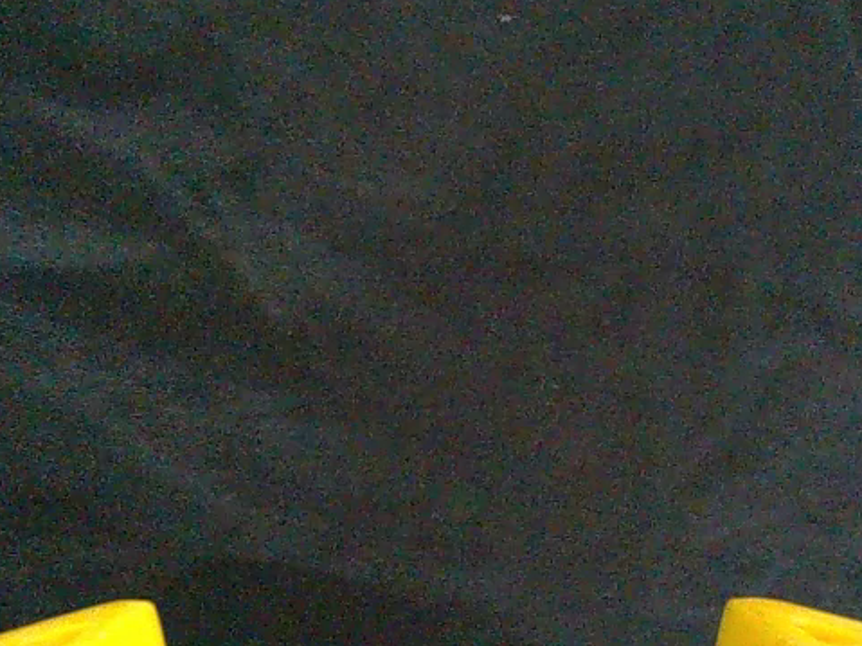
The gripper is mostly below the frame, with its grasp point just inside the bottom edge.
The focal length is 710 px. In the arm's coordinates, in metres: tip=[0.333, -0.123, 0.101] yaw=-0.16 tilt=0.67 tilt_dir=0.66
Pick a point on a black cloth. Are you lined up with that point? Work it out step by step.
Black cloth: pixel (438, 315)
Where the gripper would land if lowered straight down: (276, 531)
Gap right in the image ~ 0.042 m
Gap up in the image ~ 0.050 m
Image right, in the arm's axes = (cos(yaw), sin(yaw)) = (cos(-0.16), sin(-0.16)) = (0.987, -0.159)
Image up, in the arm's axes = (-sin(yaw), cos(yaw)) = (0.159, 0.987)
Move = gap right * image right + gap up * image up = 0.042 * (0.987, -0.159) + 0.050 * (0.159, 0.987) = (0.049, 0.043) m
Target = tip + move = (0.333, -0.123) + (0.049, 0.043) = (0.382, -0.080) m
Length of the move = sqrt(0.049**2 + 0.043**2) = 0.065 m
Lined up (within 0.02 m)? 0.065 >= 0.02, so no
